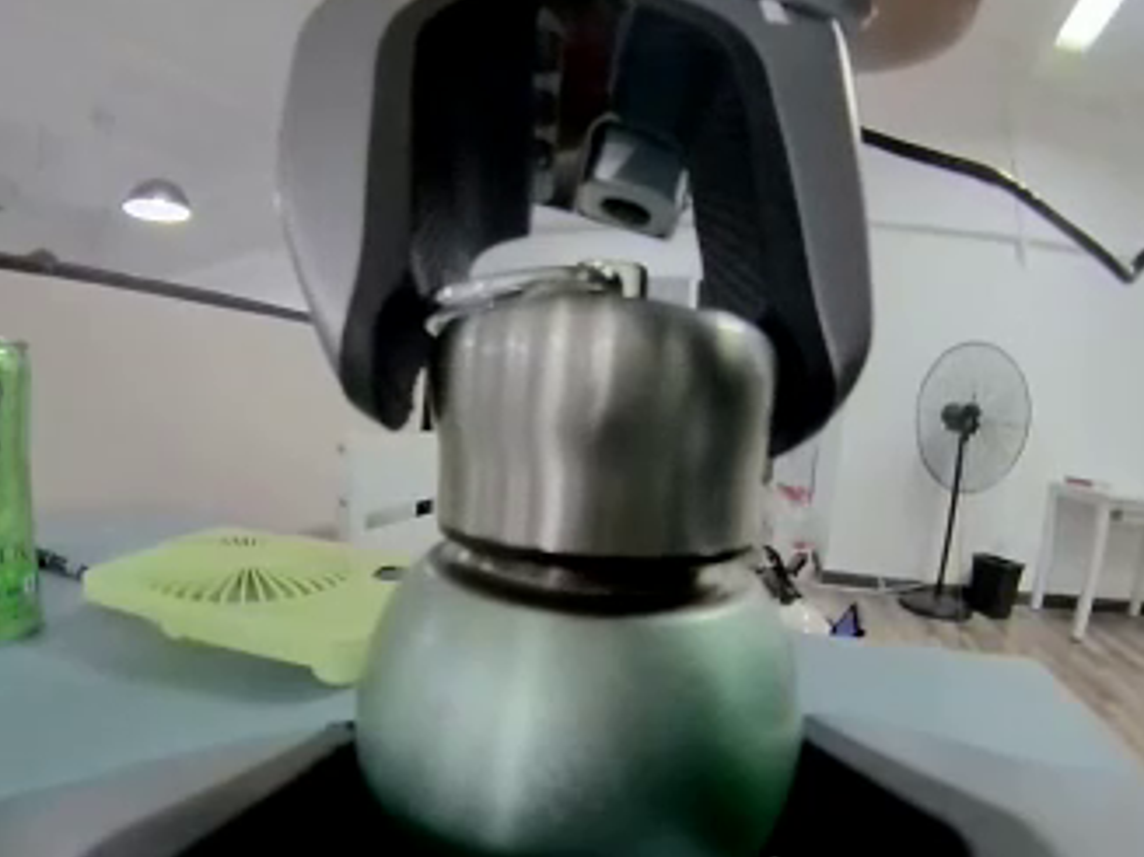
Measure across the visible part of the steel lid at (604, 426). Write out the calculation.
Actual span ≈ 3.1 cm
Opposite edges: (601, 562), (607, 293)
Apparent span = sqrt((607 - 601)^2 + (562 - 293)^2) = 269 px
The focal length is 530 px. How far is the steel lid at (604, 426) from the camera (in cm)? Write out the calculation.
Depth = focal length * actual span / apparent span = 530 * 3.1 / 269 = 6.1 cm
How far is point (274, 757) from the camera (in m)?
0.069
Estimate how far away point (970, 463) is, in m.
2.491
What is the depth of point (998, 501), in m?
2.477
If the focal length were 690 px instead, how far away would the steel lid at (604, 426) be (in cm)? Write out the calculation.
Depth = focal length * actual span / apparent span = 690 * 3.1 / 269 = 8.0 cm
